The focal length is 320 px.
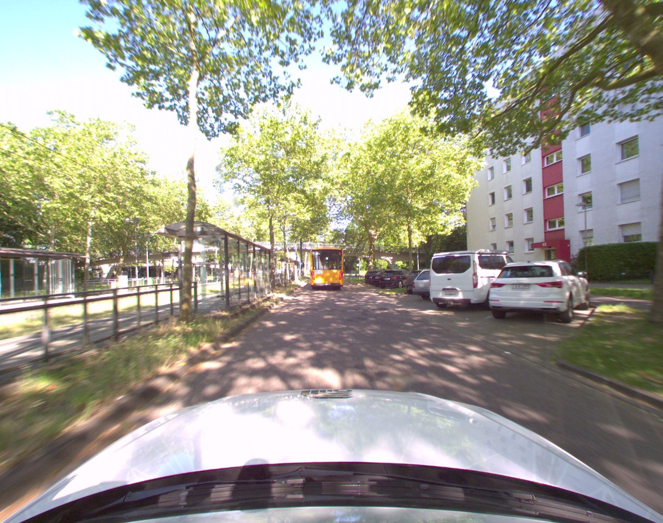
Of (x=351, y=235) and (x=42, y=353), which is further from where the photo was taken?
(x=351, y=235)

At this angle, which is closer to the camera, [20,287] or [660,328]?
[660,328]

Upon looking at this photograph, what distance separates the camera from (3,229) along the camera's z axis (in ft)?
121

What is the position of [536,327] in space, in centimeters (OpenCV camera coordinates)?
(489, 157, 770)

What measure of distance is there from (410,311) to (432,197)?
488 inches

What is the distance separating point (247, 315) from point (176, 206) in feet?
78.7

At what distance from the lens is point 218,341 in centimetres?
627

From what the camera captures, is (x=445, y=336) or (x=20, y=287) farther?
(x=20, y=287)

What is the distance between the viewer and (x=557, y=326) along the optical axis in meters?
7.75

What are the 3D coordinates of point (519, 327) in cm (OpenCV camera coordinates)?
(451, 159, 774)

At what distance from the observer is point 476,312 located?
10419 millimetres

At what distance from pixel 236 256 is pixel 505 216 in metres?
31.1

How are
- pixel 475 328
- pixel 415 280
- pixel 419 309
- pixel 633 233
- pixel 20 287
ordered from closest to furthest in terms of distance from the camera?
pixel 475 328, pixel 419 309, pixel 415 280, pixel 633 233, pixel 20 287

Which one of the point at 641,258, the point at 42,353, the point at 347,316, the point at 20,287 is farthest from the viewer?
the point at 20,287

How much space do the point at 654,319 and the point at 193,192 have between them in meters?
9.46

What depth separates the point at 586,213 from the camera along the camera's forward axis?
24.3m

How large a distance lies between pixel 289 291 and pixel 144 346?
16890mm

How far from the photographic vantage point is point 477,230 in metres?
38.0

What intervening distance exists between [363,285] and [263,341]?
25.0 m

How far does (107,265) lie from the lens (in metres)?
52.9

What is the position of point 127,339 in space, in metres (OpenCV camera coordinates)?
(-3.56, 1.34, 5.38)

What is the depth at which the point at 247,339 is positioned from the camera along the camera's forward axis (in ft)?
23.4

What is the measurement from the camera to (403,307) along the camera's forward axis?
519 inches
